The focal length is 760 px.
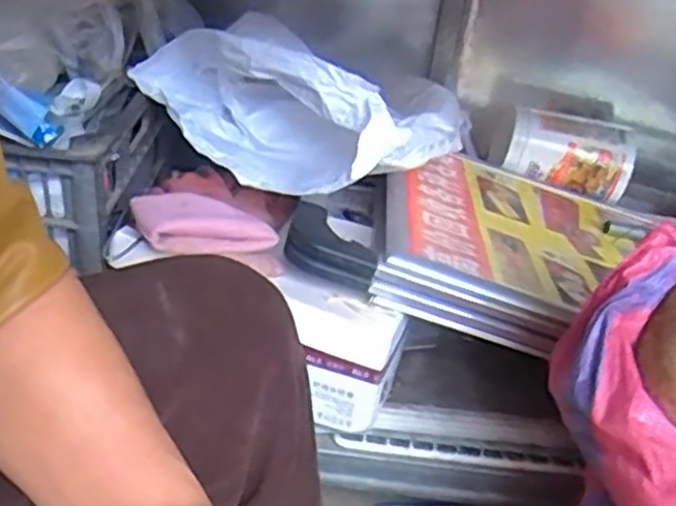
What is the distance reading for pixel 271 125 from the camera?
90.8 cm

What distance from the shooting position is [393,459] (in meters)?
0.826

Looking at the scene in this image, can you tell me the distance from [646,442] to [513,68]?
2.703 feet

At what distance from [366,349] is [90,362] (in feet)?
1.432

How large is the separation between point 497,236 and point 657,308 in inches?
12.75

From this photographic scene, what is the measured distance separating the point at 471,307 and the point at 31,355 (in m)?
0.500

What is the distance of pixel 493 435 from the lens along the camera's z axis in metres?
0.834

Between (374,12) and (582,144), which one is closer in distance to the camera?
(582,144)

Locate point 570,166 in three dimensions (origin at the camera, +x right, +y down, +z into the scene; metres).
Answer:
(0.342, -0.127, 1.155)

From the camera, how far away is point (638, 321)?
0.593m

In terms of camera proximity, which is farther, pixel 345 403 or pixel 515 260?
pixel 515 260

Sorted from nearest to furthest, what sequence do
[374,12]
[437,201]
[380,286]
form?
1. [380,286]
2. [437,201]
3. [374,12]

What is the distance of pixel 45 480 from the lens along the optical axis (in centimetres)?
32.1

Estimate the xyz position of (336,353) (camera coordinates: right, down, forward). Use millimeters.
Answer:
(-2, 100, 753)

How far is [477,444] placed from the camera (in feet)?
2.716

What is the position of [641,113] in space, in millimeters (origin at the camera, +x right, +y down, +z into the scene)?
(560, -259, 1458)

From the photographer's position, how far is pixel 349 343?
29.63 inches

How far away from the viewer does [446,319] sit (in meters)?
0.763

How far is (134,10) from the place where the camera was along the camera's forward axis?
0.941 meters

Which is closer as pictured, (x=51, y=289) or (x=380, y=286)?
(x=51, y=289)

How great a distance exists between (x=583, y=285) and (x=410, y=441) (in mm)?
259

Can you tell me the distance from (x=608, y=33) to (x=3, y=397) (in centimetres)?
138.7

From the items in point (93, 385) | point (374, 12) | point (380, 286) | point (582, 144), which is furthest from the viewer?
point (374, 12)
